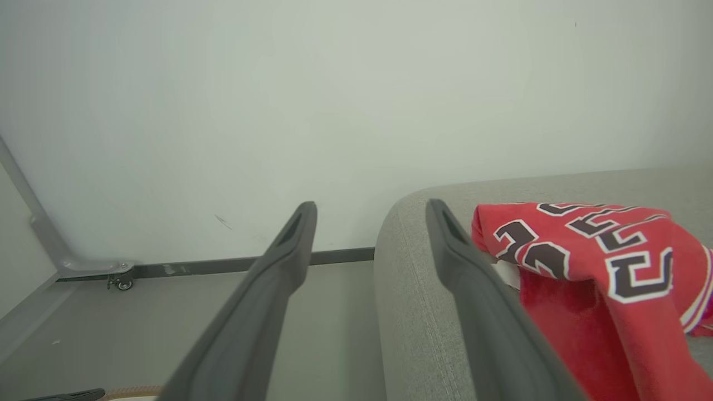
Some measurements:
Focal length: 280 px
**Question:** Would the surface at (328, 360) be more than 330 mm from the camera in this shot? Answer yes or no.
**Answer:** Yes.

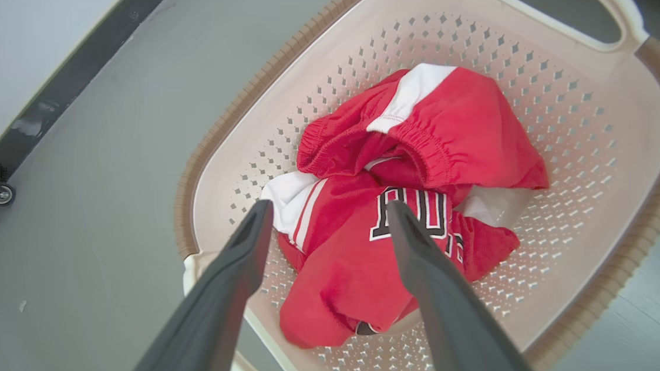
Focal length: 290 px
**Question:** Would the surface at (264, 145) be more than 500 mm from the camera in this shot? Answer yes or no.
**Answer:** No.

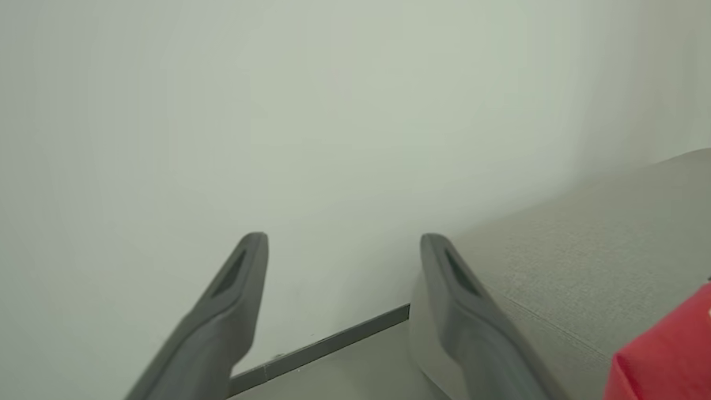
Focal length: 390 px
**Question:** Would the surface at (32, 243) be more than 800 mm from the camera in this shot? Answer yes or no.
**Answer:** No.

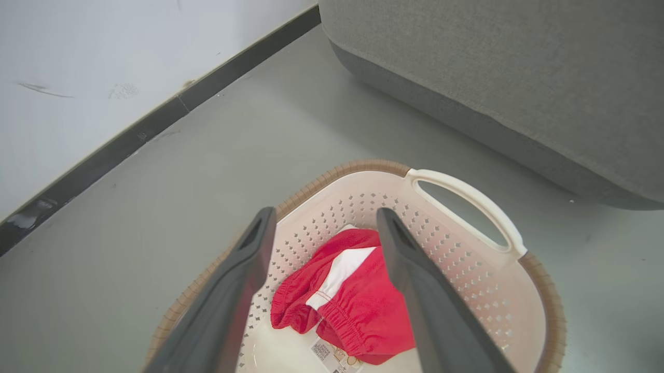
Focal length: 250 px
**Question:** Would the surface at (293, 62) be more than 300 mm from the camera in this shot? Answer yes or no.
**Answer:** Yes.

